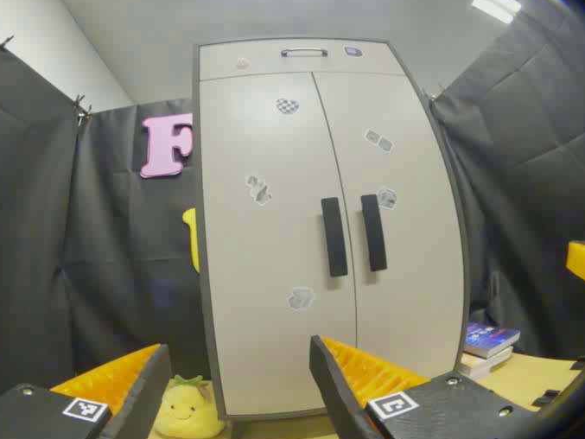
Q1. Estimate the real-world distance between the spot at x=41, y=57 and the yellow smiling plush toy at x=187, y=410. I need it in inches.
A1. 83.0 inches

Q2. Estimate the real-world distance between the pale grey shoe cabinet at x=327, y=229 and the spot at x=391, y=170. I need it in inches.
A2. 7.5 inches

Q3. Estimate the real-world distance between the spot at x=142, y=355 and the spot at x=111, y=163. I need it in inches.
A3. 47.1 inches

Q4. Estimate the real-world distance between the spot at x=359, y=90 and the spot at x=92, y=87. I need it in inches.
A4. 85.9 inches

